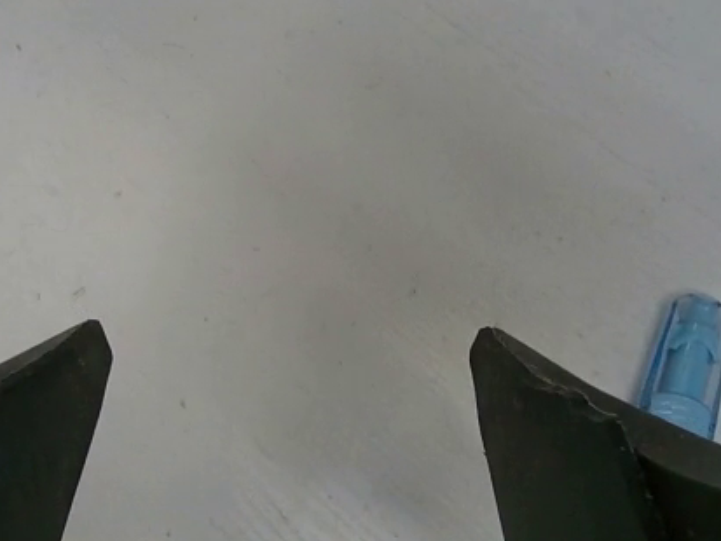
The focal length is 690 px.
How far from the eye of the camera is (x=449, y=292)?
10.32 inches

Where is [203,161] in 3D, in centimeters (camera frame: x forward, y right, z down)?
(28.6, -6.7, -4.6)

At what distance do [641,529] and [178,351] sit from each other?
21.9 cm

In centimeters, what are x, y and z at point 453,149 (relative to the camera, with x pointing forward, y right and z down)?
(27.4, 3.6, -4.8)

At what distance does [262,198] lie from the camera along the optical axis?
10.99 inches

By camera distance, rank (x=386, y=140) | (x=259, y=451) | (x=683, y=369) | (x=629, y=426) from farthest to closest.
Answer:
(x=386, y=140) > (x=259, y=451) > (x=683, y=369) > (x=629, y=426)

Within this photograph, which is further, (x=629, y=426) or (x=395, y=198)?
(x=395, y=198)

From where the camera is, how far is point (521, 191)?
26.7 cm

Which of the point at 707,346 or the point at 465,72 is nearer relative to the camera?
the point at 707,346

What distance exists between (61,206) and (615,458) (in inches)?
10.48

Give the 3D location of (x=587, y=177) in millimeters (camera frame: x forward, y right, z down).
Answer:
(265, 86, -36)

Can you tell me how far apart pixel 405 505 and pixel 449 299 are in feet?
0.25

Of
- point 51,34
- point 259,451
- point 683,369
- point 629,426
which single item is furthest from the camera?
point 51,34

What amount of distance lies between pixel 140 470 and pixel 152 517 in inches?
0.72

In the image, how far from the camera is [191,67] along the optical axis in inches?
11.68

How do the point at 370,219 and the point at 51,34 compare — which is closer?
the point at 370,219

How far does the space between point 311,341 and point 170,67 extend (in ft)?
0.46

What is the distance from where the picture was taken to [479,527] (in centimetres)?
24.3

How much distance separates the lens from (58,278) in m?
0.28

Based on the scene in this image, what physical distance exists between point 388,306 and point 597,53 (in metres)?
0.13

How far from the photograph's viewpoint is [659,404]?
23.5 cm

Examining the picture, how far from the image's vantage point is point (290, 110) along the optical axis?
286 mm

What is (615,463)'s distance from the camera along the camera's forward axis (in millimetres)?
83
